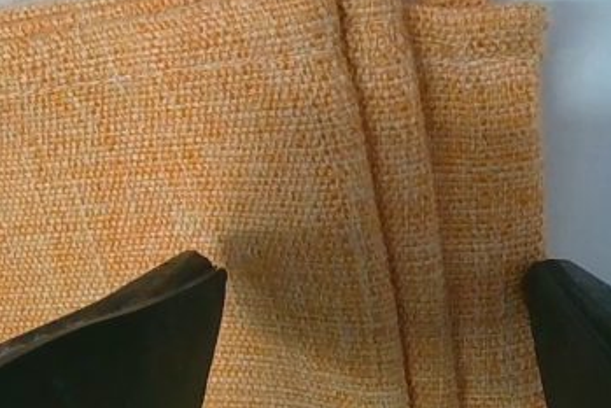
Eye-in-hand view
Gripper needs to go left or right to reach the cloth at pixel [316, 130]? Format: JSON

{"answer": "left"}

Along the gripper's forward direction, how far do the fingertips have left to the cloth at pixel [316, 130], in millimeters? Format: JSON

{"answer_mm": 15}

